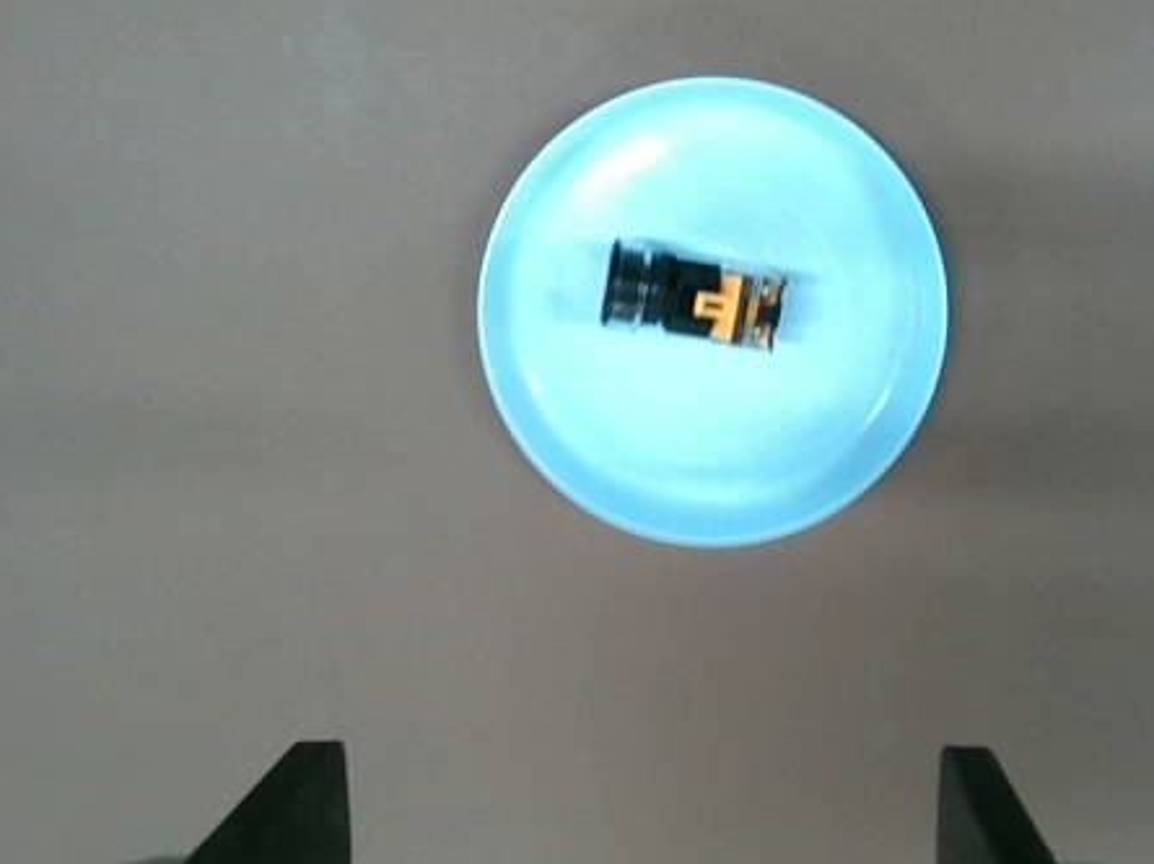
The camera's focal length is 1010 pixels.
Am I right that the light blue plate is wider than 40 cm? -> no
